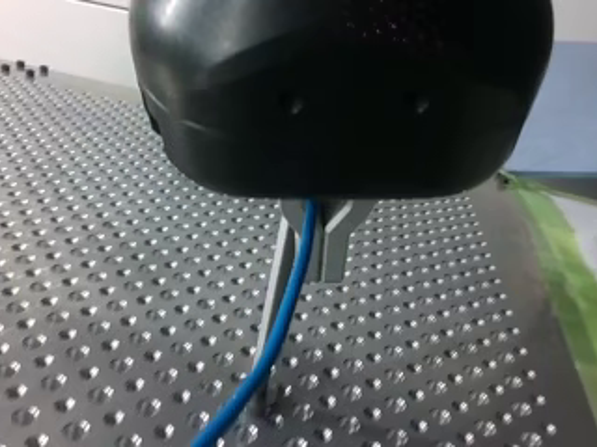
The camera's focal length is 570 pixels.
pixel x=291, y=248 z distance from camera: 20.3 cm
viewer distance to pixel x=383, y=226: 43.4 cm
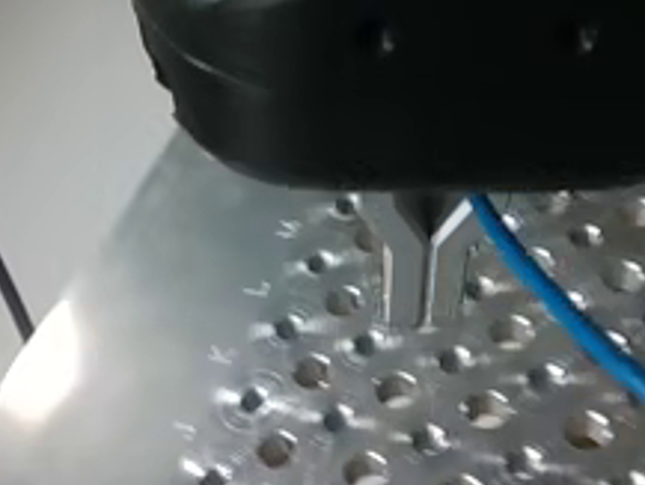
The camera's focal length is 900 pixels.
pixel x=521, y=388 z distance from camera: 18.7 cm
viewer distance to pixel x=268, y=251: 22.8 cm
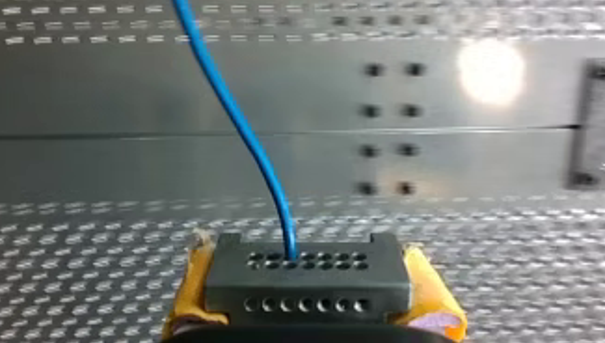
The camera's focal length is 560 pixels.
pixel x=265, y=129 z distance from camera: 42.3 cm
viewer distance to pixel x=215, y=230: 43.9 cm
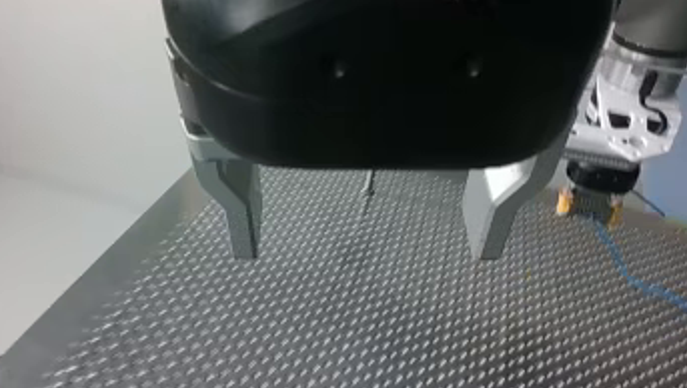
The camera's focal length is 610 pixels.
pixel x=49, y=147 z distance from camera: 181.8 cm
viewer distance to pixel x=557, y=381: 63.4 cm
